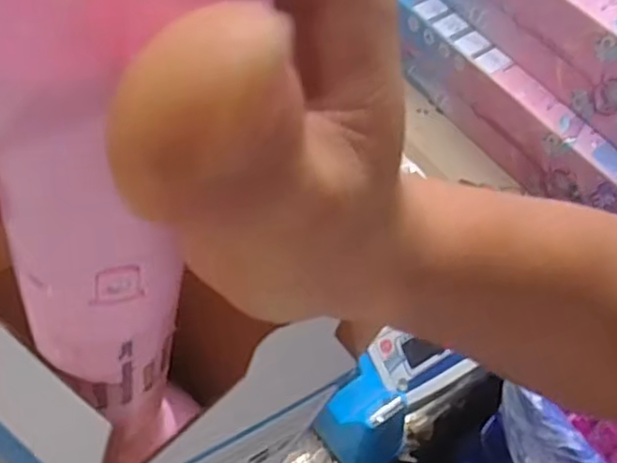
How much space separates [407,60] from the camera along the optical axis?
2.927 ft

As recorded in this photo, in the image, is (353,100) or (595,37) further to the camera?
(595,37)

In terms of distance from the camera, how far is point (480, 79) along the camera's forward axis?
30.72 inches

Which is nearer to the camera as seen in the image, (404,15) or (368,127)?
(368,127)

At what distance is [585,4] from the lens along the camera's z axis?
66.0 cm

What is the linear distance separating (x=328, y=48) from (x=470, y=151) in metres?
0.760

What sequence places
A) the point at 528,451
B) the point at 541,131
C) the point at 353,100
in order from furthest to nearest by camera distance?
the point at 541,131
the point at 528,451
the point at 353,100

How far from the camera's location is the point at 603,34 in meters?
0.643

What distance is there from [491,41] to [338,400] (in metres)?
0.471

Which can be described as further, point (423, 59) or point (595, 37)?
point (423, 59)

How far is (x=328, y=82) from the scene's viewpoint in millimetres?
106

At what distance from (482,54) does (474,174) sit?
0.149 meters

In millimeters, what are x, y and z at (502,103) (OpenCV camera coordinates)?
(232, -152, 767)

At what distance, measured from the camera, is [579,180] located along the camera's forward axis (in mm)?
718

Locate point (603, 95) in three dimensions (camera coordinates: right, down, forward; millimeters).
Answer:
(314, -145, 677)

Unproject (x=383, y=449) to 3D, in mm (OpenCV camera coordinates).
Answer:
(67, 189, 584)

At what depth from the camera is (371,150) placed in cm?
11.0

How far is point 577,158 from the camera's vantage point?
70.6cm

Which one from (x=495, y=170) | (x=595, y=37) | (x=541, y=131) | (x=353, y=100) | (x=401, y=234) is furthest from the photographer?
(x=495, y=170)

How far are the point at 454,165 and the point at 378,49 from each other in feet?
2.430

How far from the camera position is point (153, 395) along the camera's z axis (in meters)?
0.195

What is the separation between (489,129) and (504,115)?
0.039 meters

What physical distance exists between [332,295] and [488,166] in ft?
2.409
